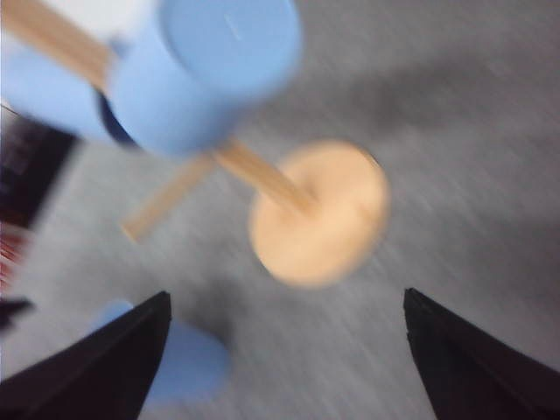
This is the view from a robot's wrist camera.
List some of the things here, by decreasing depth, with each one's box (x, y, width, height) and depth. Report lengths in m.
- wooden mug tree: [2, 0, 387, 287]; 0.371 m
- blue mug: [91, 300, 139, 107]; 0.343 m

